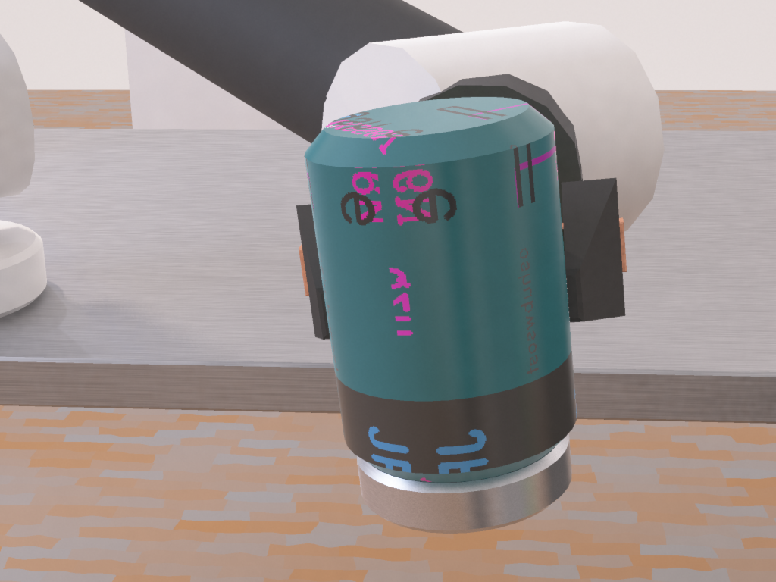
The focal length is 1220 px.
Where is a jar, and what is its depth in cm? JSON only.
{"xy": [447, 308], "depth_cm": 30.3}
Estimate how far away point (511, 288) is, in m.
0.306
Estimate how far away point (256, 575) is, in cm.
173.4
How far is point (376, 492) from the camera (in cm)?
33.6
